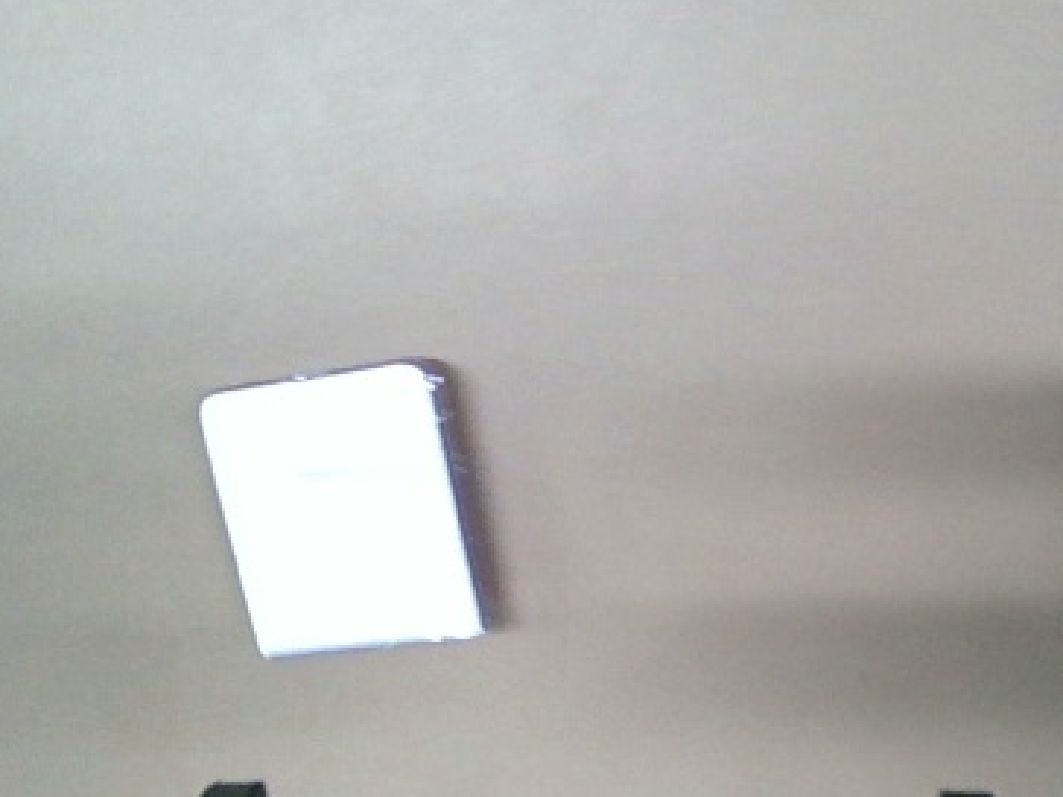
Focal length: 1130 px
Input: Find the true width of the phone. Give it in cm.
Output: 8.1 cm
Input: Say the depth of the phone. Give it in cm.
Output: 35.2 cm
